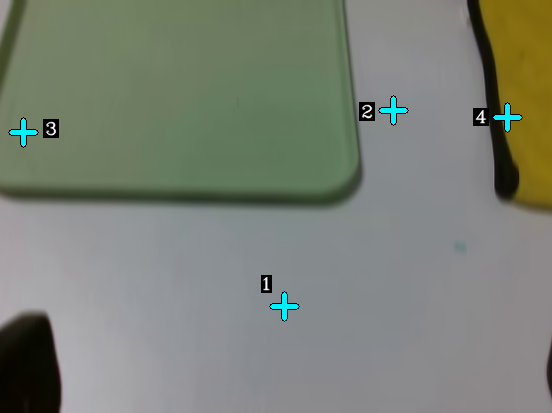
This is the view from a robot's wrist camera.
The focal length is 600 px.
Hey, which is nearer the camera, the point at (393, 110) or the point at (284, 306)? The nearer one is the point at (284, 306).
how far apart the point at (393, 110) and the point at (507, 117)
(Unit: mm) The distance is about 86 mm.
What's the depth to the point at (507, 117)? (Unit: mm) Looks like 461 mm.
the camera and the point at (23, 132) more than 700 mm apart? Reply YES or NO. NO.
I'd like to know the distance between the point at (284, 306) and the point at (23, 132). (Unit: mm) Looks like 220 mm.
